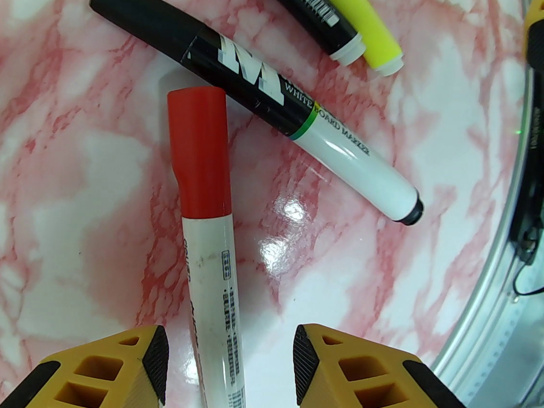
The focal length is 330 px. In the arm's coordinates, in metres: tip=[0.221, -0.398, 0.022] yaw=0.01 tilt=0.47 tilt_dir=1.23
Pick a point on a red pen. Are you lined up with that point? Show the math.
Red pen: at (212, 263)
Going straight down, the gripper lands at: (210, 325)
Error right in the picture ~ 0.001 m
Error up in the picture ~ 0.021 m
Picture right, in the arm's axes = (cos(yaw), sin(yaw)) = (cos(0.01), sin(0.01)) = (1.000, 0.010)
Picture up, in the arm's axes = (-sin(yaw), cos(yaw)) = (-0.010, 1.000)
Move = error right * picture right + error up * picture up = 0.001 * (1.000, 0.010) + 0.021 * (-0.010, 1.000) = (0.001, 0.021) m
Goal = tip + move = (0.221, -0.398) + (0.001, 0.021) = (0.222, -0.377) m
Length of the move = sqrt(0.001**2 + 0.021**2) = 0.021 m
Lined up (within 0.02 m)? 0.021 >= 0.02, so no
